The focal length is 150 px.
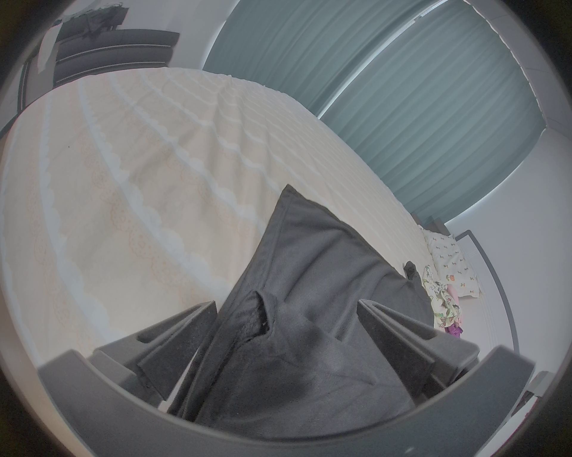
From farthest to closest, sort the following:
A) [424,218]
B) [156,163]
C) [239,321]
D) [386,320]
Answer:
[424,218]
[156,163]
[239,321]
[386,320]

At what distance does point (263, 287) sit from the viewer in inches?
4.72

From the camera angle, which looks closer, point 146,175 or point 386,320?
point 386,320

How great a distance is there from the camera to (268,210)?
184mm

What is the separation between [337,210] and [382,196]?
1.908ft

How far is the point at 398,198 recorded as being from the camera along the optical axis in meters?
1.411

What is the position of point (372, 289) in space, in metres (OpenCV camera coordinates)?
(0.134, 0.093, 0.210)

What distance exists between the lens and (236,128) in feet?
0.802

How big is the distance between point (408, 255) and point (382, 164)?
3.893 feet

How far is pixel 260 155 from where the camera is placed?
0.779ft

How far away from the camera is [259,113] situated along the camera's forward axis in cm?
36.3

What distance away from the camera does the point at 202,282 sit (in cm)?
10.5

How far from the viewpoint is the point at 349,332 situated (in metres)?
0.141

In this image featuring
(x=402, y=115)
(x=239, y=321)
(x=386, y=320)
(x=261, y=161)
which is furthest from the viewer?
(x=402, y=115)

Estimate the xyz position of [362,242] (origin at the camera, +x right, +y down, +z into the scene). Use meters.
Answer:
(0.138, 0.024, 0.263)

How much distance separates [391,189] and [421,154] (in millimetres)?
467

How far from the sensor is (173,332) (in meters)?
0.052

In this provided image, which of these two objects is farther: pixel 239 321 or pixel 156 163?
pixel 156 163

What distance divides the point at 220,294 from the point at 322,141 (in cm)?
64.6

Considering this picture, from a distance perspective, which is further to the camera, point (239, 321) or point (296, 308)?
point (296, 308)

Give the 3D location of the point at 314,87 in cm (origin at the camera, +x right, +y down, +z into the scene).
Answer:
(25.8, -126.6, 106.9)

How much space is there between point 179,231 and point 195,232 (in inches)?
0.52

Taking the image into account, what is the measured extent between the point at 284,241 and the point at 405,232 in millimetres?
726
